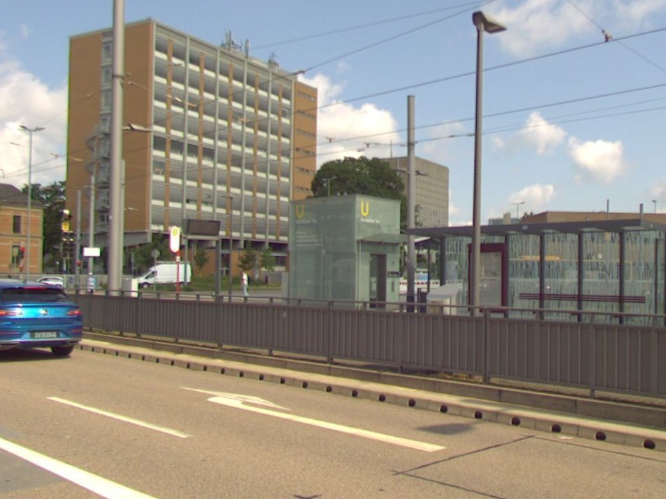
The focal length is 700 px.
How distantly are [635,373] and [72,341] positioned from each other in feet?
26.0

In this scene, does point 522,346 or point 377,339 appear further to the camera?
point 377,339

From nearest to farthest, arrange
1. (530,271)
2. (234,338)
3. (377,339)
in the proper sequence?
(377,339) → (234,338) → (530,271)

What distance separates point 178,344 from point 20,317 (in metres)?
3.34

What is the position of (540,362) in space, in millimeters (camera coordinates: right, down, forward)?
(2452, 1289, 8101)

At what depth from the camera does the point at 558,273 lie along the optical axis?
1955 centimetres

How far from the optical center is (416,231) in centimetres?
2593

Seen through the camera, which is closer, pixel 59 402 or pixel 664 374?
pixel 664 374

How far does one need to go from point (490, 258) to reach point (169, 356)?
11206 mm

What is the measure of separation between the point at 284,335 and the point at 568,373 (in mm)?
5004

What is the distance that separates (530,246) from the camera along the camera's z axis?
19921 millimetres

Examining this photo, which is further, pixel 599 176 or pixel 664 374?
pixel 599 176

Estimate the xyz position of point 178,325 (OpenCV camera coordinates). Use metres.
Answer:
(-2.90, 1.40, 13.73)

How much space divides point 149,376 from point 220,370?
1.10 meters

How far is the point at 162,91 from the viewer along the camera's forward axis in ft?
48.8

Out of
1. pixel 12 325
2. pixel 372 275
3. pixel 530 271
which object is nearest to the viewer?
pixel 12 325

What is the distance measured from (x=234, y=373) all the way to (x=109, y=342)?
1998 millimetres

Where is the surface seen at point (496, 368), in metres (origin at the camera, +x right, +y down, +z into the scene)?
(2.02, 1.43, 8.54)

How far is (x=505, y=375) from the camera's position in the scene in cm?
841

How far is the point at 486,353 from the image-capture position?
868cm

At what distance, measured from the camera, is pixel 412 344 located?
953 cm

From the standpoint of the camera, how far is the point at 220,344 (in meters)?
12.7

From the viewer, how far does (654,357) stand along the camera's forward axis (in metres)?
7.15
